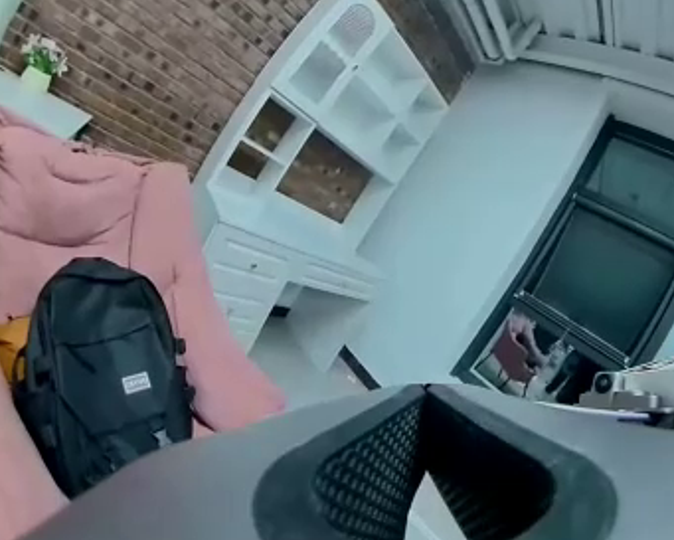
Is the surface at (449,101) less than 0.8 meters away from where the picture was taken?
no
Please give distance of the surface at (281,271) from the surface at (340,266). Round it.
roughly 0.3 meters
The surface at (315,218) — depth? Round it.
roughly 1.9 meters
What's the distance from my viewpoint to the surface at (174,398)? Round it.
roughly 0.6 meters
Work out how far the surface at (174,398) is from the surface at (435,34). Round it.
roughly 2.4 meters
Give me the depth of the surface at (340,266). Round it.
roughly 1.5 meters
